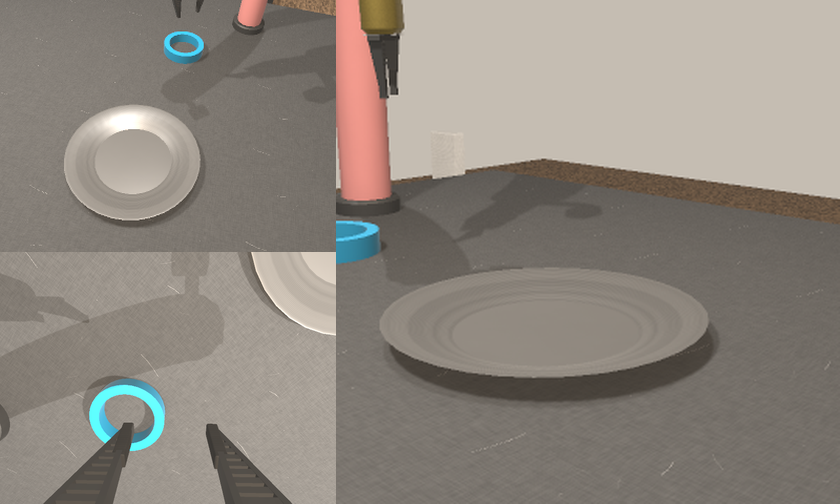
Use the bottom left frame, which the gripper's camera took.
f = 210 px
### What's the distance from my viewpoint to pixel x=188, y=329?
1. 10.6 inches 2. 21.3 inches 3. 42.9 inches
1

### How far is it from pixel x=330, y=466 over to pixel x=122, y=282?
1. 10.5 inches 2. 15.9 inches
2

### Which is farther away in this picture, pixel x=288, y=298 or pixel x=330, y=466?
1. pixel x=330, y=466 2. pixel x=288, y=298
1

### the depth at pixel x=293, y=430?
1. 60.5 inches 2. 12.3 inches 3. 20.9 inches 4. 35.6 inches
2

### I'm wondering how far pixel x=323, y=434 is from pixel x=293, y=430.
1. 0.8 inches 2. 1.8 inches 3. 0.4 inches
2

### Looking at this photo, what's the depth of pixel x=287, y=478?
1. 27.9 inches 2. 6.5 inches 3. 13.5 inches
3

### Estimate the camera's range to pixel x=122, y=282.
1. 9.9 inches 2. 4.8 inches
1

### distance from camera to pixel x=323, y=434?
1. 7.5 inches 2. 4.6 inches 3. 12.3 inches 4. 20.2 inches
3

